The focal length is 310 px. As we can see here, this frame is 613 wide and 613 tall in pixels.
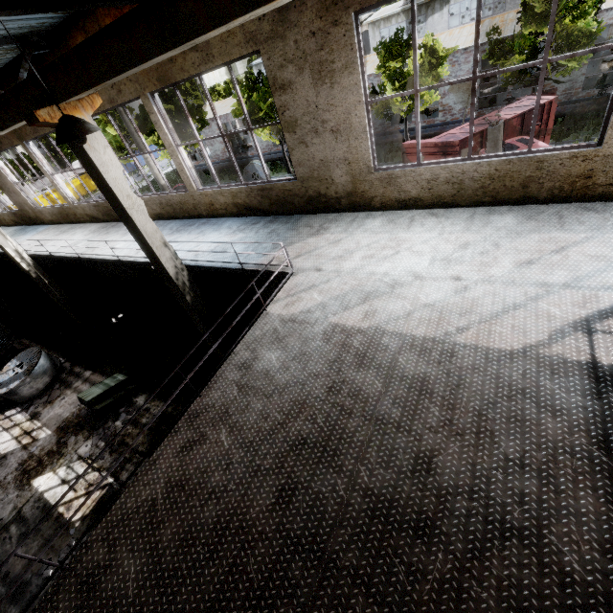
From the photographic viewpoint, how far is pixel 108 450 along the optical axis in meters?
9.27

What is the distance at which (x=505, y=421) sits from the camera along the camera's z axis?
10.2ft

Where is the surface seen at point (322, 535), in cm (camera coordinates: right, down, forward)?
(14, 210, 281)

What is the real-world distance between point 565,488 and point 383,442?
60.4 inches

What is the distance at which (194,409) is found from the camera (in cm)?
432

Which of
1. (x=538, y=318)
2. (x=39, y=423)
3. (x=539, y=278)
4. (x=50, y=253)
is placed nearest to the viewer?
(x=538, y=318)

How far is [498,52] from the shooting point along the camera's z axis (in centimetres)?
1642

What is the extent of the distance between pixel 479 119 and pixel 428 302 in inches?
570

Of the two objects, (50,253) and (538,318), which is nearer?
(538,318)

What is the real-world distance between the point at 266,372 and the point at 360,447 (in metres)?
1.74

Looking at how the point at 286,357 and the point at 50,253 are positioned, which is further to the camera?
the point at 50,253

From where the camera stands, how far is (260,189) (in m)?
8.42

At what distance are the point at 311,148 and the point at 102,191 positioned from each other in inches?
180

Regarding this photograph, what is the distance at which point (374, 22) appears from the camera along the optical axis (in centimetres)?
3838

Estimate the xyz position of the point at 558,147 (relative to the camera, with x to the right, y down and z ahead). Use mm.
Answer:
(4223, -2653, 5129)

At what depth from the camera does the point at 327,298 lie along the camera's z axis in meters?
5.37

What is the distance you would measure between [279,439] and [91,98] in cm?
691

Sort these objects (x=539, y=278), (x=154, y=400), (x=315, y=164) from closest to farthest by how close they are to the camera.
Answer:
(x=539, y=278) < (x=315, y=164) < (x=154, y=400)

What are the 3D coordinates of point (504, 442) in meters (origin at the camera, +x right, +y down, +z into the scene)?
(1.92, 1.32, 2.98)

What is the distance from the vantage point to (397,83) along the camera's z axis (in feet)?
59.1

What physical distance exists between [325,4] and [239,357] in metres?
6.07

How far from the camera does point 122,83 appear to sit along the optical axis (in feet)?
26.6

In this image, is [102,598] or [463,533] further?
[102,598]
